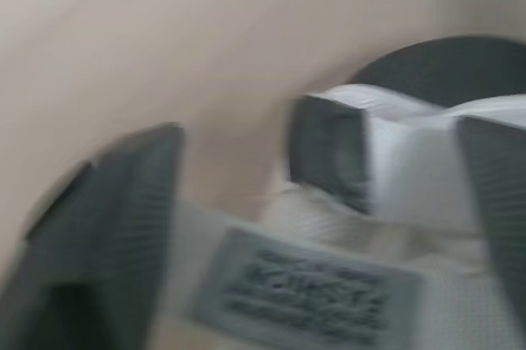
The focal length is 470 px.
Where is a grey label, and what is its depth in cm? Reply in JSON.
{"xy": [305, 289], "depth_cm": 8.2}
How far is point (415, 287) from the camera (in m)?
0.086
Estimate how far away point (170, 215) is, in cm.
8.0
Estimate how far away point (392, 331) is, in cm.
7.9
